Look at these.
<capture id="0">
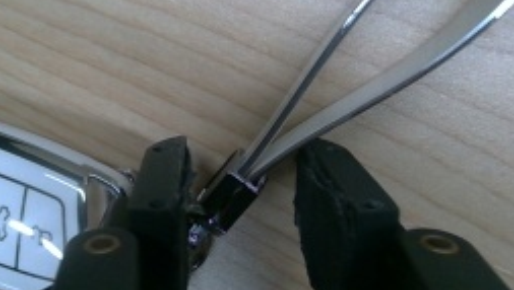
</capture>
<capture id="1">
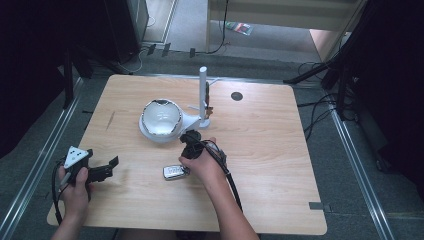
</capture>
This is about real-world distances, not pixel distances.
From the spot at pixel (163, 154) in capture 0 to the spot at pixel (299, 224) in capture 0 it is 36 mm.
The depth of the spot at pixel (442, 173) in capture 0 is 109 mm.
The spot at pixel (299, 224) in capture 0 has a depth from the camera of 102 mm.
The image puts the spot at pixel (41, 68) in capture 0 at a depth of 110 mm.
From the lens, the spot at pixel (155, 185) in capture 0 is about 75 mm away.
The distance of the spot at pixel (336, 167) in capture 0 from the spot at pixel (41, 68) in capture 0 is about 79 mm.
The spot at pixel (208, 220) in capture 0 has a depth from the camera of 85 mm.
